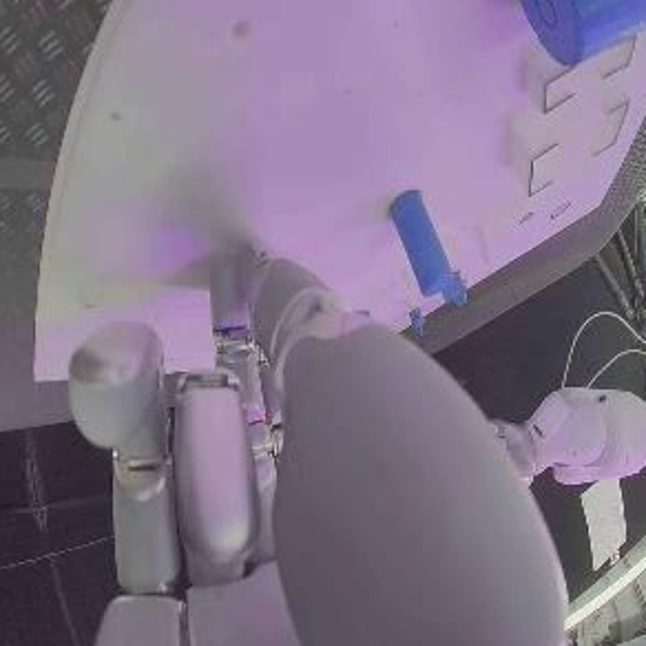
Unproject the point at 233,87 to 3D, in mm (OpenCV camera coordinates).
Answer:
(-24, -51, 71)

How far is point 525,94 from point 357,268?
12.8 cm

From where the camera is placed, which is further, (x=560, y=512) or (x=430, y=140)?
(x=560, y=512)

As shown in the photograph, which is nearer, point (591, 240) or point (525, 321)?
point (591, 240)

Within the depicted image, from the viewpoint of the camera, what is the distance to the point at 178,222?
0.103m

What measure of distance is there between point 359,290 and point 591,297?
84.4 cm

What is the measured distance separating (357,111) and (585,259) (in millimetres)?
740

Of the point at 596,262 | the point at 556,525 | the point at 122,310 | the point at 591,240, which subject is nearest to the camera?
the point at 122,310

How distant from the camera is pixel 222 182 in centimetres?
9.8

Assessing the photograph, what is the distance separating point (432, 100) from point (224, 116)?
0.247 ft

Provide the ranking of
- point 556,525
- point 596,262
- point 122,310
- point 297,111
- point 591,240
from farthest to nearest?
point 556,525, point 596,262, point 591,240, point 122,310, point 297,111

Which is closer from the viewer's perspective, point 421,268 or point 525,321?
point 421,268

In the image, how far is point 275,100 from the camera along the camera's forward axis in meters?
0.080

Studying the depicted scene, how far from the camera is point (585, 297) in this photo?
653 mm

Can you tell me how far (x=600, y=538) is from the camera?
2.375 ft

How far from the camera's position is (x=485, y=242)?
0.231m

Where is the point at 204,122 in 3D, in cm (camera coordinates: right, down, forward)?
(-3.3, -4.6, 7.6)

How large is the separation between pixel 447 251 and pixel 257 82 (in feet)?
0.630

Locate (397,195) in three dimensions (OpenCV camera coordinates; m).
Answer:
(0.037, -0.052, 0.145)

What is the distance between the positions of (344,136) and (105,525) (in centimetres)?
82.7

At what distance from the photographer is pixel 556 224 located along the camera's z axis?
26.4 cm

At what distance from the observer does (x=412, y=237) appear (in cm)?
12.6

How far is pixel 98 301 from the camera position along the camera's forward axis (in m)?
0.125
